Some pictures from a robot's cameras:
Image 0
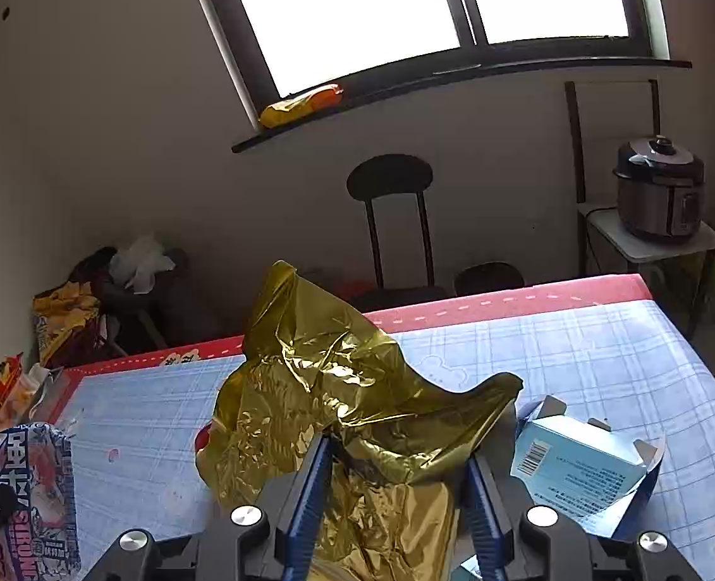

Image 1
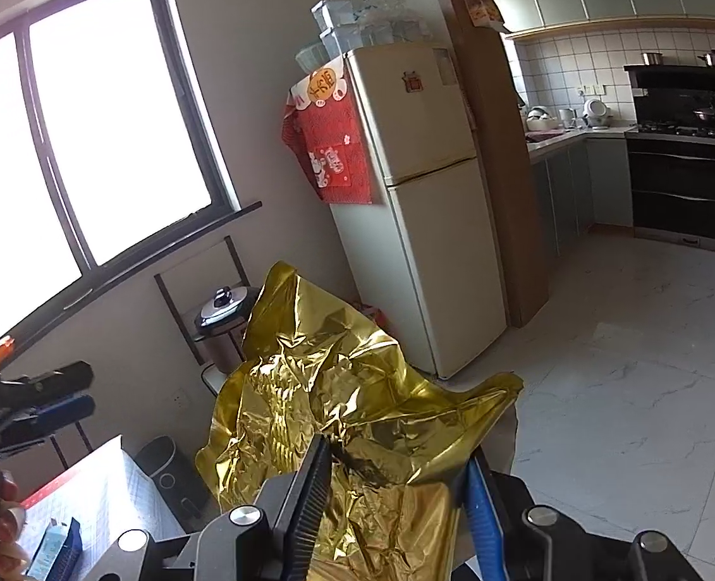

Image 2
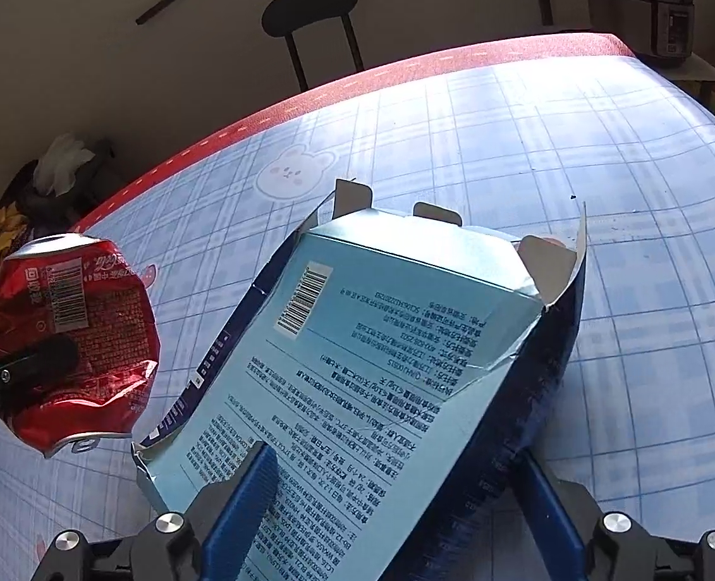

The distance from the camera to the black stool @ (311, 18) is 29.1 in.
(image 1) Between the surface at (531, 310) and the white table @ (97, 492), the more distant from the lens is the surface at (531, 310).
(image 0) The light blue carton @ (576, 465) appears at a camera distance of 9.1 in.
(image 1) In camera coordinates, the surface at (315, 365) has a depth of 5.2 in.
